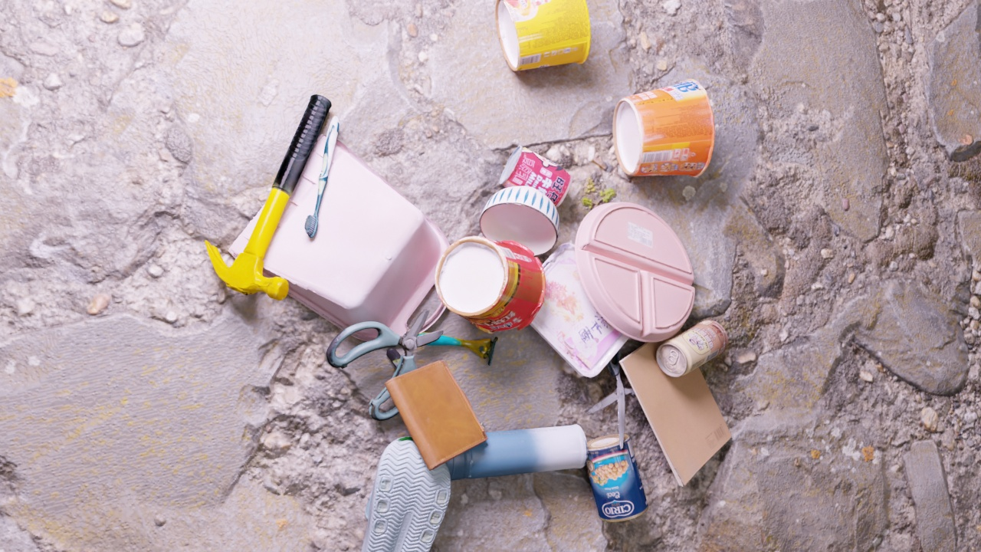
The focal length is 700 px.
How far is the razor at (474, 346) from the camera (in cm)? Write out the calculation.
Opposite edges: (427, 343), (490, 364)
True size parallel to the image plane ≈ 9.6 cm
Size in the image = √((490 - 427)² + (364 - 343)²) = 66 px
Distance = focal length × true size / size in the image = 700 × 9.6 / 66 = 101.8 cm
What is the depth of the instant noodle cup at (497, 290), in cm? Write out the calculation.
Opposite edges: (435, 284), (545, 284)
True size parallel to the image plane ≈ 15.3 cm
Size in the image = 545 - 435 = 110 px
Distance = focal length × true size / size in the image = 700 × 15.3 / 110 = 97.4 cm
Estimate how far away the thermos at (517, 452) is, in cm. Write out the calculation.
Opposite edges: (446, 462), (587, 451)
True size parallel to the image plane ≈ 20.3 cm
Size in the image = √((587 - 446)² + (462 - 451)²) = 141 px
Distance = focal length × true size / size in the image = 700 × 20.3 / 141 = 100.8 cm
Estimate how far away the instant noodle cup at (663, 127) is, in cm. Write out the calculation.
Opposite edges: (612, 127), (714, 127)
True size parallel to the image plane ≈ 15.8 cm
Size in the image = 714 - 612 = 102 px
Distance = focal length × true size / size in the image = 700 × 15.8 / 102 = 108.4 cm
